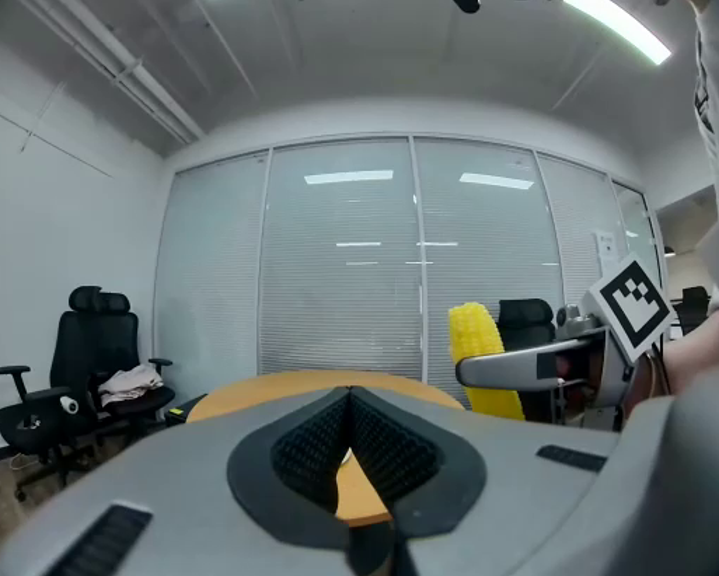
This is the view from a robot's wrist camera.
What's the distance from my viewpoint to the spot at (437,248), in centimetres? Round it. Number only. 125
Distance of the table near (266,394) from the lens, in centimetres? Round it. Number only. 79
